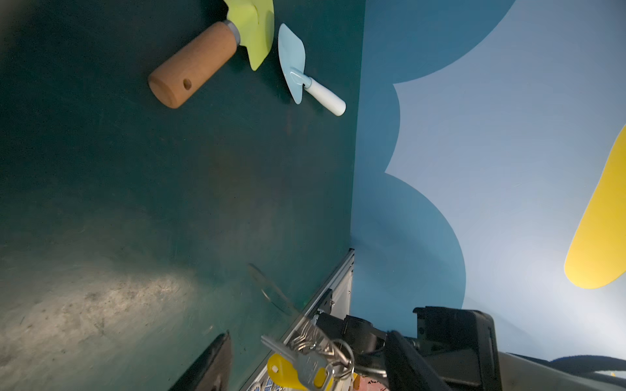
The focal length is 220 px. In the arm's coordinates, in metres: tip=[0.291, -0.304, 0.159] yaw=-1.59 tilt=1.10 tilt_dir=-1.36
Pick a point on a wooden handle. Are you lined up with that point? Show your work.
Wooden handle: pixel (177, 79)
Where the gripper would land, going straight down: (128, 267)
Gap right in the picture ≈ 0.040 m
Gap up in the picture ≈ 0.120 m
Picture right, in the arm's axes = (cos(yaw), sin(yaw)) = (cos(-1.59), sin(-1.59)) = (-0.019, -1.000)
Picture up, in the arm's axes = (-sin(yaw), cos(yaw)) = (1.000, -0.019)
Move = gap right × picture right + gap up × picture up = 0.040 × (-0.019, -1.000) + 0.120 × (1.000, -0.019) = (0.119, -0.042) m
Goal = tip + move = (0.291, -0.304) + (0.119, -0.042) = (0.410, -0.346) m
Length of the move = √(0.119² + (-0.042)²) = 0.126 m
Lined up (within 0.02 m)? 0.126 ≥ 0.02, so no
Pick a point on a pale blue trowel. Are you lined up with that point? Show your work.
Pale blue trowel: pixel (292, 56)
Where the gripper would land, going straight down: (128, 267)
Gap right in the picture ≈ 0.200 m
Gap up in the picture ≈ 0.184 m
Picture right, in the arm's axes = (cos(yaw), sin(yaw)) = (cos(-1.59), sin(-1.59)) = (-0.019, -1.000)
Picture up, in the arm's axes = (-sin(yaw), cos(yaw)) = (1.000, -0.019)
Move = gap right × picture right + gap up × picture up = 0.200 × (-0.019, -1.000) + 0.184 × (1.000, -0.019) = (0.180, -0.203) m
Goal = tip + move = (0.291, -0.304) + (0.180, -0.203) = (0.471, -0.507) m
Length of the move = √(0.180² + (-0.203)²) = 0.271 m
Lined up (within 0.02 m)? 0.271 ≥ 0.02, so no
